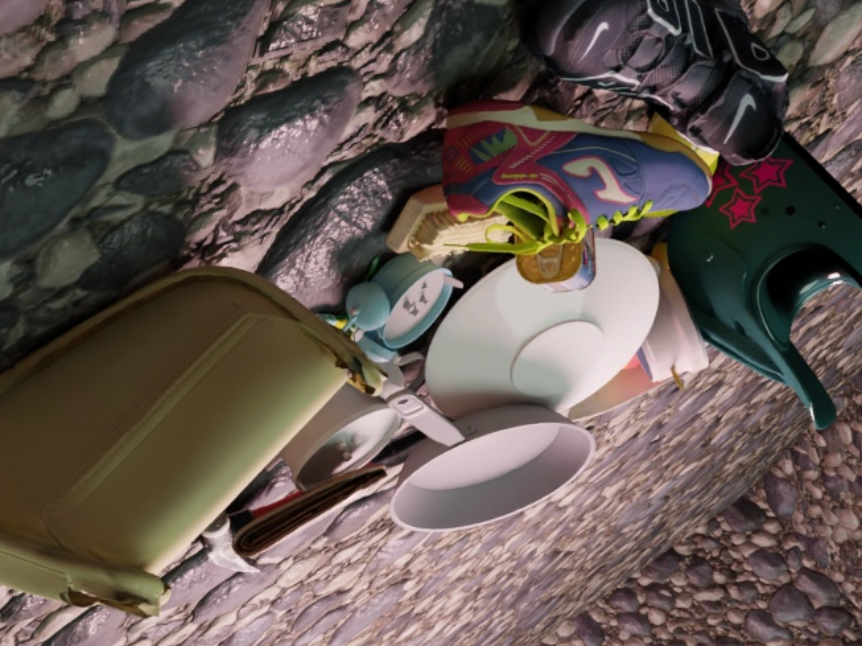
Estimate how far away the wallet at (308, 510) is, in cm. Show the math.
Edge pixels: (234, 551), (386, 464)
True span ≈ 14.6 cm
Span in the image = sqrt((386 - 234)^2 + (551 - 464)^2) = 175 px
Focal length ≈ 1210 px
Depth = focal length * true span / span in the image = 1210 * 14.6 / 175 = 100.9 cm
